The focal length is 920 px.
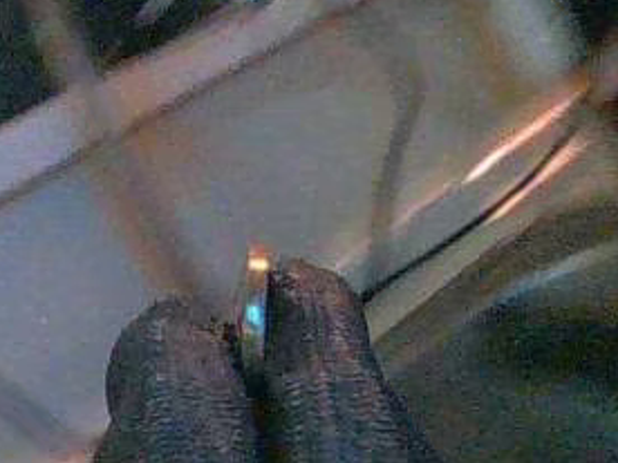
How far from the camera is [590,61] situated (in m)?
0.646

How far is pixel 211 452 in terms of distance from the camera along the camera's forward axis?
69mm

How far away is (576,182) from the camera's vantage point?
0.699 meters

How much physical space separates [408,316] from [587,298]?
0.367 ft

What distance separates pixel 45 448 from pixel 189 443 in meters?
0.496

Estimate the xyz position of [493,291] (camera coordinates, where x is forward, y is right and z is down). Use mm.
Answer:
(613, 118, 41)

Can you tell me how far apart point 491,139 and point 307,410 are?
71.4 cm

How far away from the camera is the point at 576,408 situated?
0.612 metres

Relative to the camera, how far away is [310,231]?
2.187 ft

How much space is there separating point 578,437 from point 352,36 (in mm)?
325

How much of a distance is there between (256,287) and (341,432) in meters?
0.025

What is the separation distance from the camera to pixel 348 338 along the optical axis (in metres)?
0.085

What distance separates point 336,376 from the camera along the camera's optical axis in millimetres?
78

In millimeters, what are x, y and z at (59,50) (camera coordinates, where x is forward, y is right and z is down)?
(510, -143, -104)

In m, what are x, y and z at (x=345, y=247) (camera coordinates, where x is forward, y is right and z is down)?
(0.682, 0.025, 0.013)

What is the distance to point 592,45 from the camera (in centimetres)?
65.2

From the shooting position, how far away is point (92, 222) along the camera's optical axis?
21.92 inches
